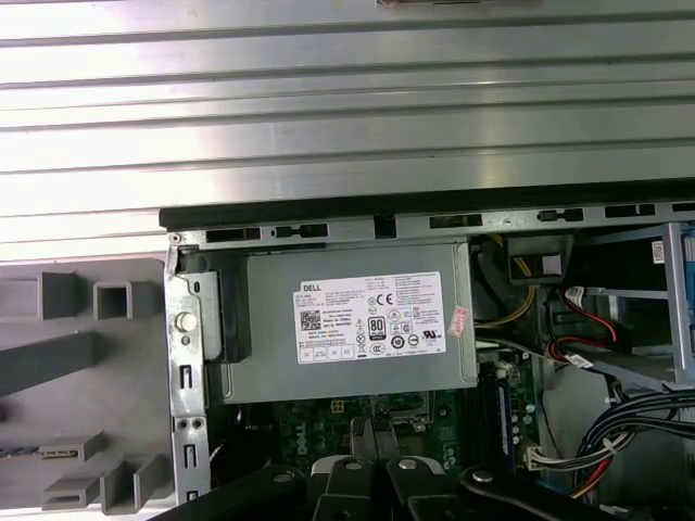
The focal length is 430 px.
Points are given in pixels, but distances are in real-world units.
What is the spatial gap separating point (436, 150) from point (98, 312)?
0.31 metres

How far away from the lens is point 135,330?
1.218 feet

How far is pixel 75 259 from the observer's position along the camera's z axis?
14.90 inches

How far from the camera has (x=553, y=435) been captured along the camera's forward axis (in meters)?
0.37

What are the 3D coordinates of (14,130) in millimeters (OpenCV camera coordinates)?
(-299, -121, 381)

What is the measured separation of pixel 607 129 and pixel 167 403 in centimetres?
46.6

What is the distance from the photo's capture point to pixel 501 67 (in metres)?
0.39

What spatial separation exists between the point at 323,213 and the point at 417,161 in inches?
7.96

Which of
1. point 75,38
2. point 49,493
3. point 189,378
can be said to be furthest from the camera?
point 75,38

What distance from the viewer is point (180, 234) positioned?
0.700ft

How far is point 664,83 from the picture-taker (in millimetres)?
394

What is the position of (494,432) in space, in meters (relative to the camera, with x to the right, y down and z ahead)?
(0.121, 0.137, 0.351)

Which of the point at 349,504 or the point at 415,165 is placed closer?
the point at 349,504

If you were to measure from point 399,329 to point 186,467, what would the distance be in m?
0.12

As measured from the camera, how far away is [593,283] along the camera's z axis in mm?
300

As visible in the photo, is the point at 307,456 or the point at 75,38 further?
the point at 75,38

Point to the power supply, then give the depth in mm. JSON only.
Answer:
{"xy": [348, 320], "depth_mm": 223}

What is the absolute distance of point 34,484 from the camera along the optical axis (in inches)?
14.33
